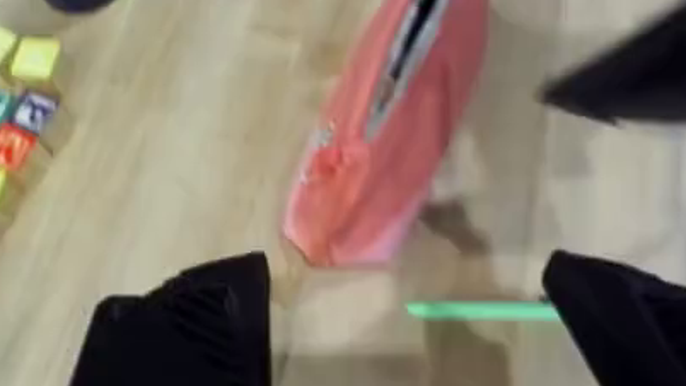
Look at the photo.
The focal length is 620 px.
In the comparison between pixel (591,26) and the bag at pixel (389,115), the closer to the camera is the bag at pixel (389,115).
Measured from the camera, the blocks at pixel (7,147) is 399 millimeters away.
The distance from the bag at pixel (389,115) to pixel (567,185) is 161 millimeters.
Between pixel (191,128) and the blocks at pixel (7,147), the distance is 126 millimeters.
